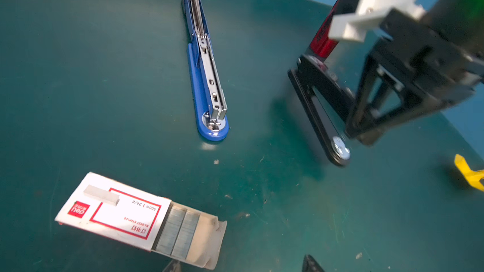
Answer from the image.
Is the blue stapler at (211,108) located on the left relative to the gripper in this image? yes
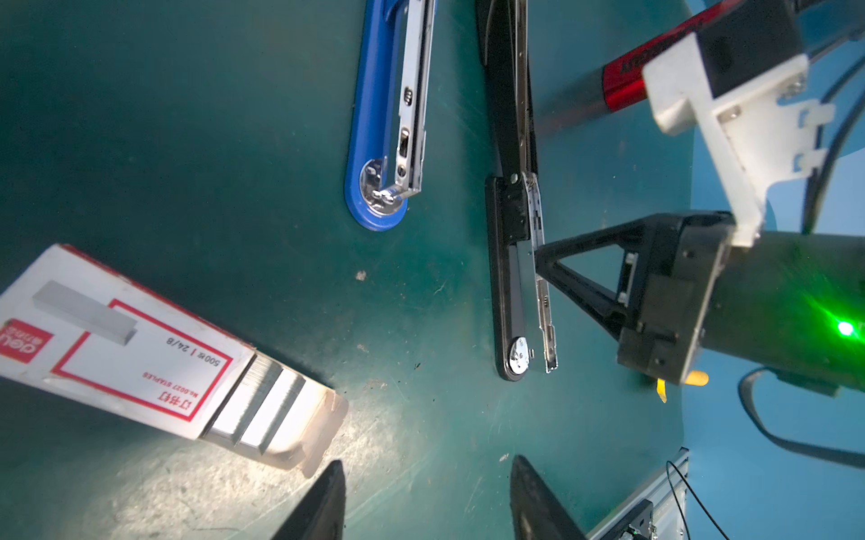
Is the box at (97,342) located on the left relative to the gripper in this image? yes
